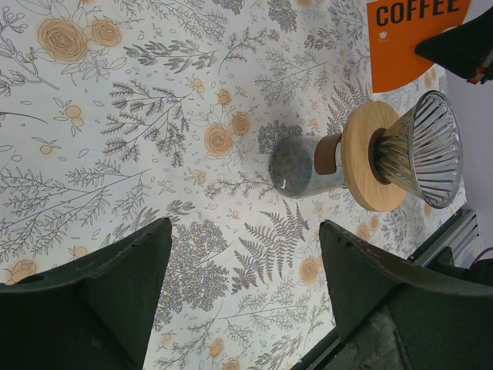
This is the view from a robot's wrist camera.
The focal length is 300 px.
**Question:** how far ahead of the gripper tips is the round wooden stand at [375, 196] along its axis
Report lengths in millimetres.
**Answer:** 113 mm from the fingertips.

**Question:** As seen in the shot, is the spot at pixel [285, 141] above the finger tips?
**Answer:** Yes.

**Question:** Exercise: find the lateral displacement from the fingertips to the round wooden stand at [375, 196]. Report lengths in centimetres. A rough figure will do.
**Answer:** Close to 13 cm to the right.

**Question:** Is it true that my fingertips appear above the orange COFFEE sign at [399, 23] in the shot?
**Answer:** No.

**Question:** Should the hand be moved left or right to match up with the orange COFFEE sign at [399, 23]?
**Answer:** The answer is right.

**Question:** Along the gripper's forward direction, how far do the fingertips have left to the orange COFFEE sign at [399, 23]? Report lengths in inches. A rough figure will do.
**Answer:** It's 13 in.

